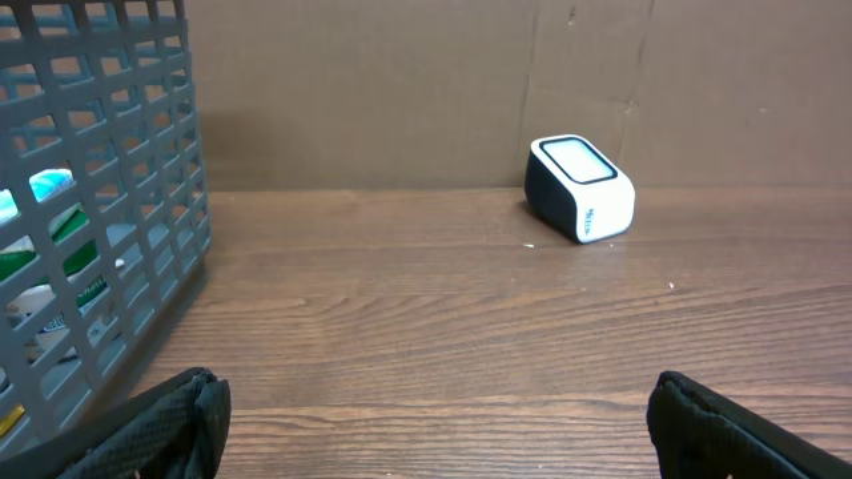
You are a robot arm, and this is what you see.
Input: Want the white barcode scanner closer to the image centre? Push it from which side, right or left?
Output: right
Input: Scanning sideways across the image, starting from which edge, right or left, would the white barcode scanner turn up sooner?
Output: right
